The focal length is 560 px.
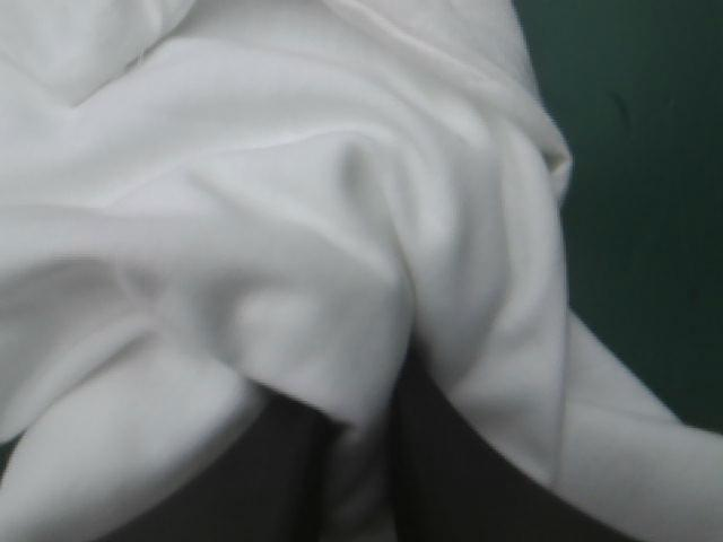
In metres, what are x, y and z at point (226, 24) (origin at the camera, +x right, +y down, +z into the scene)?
(-0.029, -0.048, 0.123)

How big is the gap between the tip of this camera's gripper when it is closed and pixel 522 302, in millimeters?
39

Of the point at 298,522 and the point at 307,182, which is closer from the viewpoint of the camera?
the point at 298,522

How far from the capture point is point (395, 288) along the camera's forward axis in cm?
10.3

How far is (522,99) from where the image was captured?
0.12m

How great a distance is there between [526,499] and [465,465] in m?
0.01

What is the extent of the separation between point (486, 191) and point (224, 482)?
0.08 meters

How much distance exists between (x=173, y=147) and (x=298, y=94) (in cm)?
2.8

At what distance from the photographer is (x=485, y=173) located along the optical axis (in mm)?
121

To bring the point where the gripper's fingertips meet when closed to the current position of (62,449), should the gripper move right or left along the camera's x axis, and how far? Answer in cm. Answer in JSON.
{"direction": "left", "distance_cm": 5.4}

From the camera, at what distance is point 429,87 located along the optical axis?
12.4 cm

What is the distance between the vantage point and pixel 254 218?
0.343 ft

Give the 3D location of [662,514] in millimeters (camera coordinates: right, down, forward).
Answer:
(68, 61, 125)

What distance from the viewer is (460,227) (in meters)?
0.11

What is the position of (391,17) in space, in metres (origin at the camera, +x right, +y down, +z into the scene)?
(0.007, -0.050, 0.124)

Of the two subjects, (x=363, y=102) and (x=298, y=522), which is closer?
(x=298, y=522)

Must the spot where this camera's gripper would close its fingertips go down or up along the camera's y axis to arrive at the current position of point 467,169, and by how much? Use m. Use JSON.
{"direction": "up", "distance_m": 0.047}

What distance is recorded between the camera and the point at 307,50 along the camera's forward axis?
12.3 cm

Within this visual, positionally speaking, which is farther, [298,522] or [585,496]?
[585,496]

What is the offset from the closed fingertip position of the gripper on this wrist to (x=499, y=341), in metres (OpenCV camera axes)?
(0.029, -0.010, 0.001)

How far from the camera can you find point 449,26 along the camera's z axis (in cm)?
12.7

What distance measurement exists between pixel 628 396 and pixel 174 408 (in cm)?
10.1

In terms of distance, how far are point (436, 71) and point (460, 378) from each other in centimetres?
6.8

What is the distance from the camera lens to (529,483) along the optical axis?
0.232 feet

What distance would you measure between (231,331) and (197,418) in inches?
0.63
